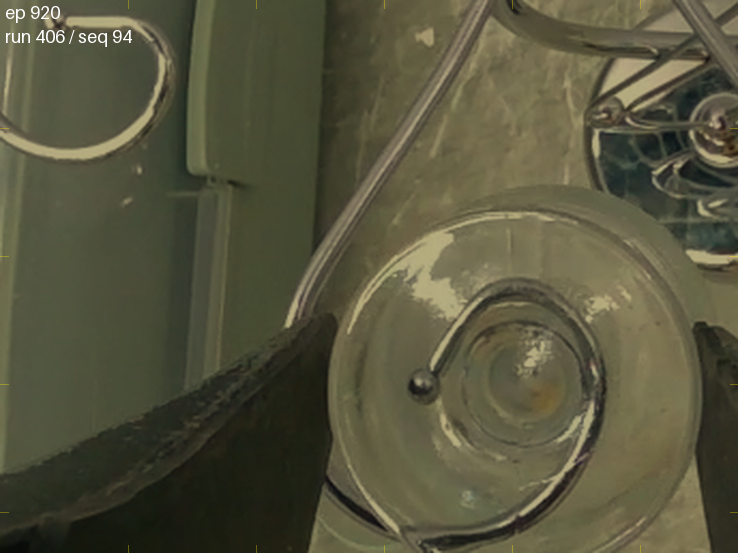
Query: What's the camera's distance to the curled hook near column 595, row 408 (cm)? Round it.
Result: 14 centimeters.
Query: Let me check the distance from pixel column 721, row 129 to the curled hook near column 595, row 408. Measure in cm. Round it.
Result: About 32 centimeters.
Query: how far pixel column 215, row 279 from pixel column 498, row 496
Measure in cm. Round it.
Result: They're about 32 centimeters apart.
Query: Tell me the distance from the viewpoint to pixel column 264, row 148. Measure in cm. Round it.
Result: Roughly 47 centimeters from the viewpoint.
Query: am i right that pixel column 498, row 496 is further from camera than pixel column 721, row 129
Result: no
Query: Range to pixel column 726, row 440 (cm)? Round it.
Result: Roughly 11 centimeters from the viewpoint.
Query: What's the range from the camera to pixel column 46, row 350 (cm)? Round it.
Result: Roughly 39 centimeters.
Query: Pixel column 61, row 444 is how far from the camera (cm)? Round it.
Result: Approximately 40 centimeters.
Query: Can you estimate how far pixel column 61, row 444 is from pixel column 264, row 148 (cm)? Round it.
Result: About 16 centimeters, straight-line.
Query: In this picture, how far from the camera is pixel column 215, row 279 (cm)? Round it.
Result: Pixel column 215, row 279 sits about 44 centimeters away.
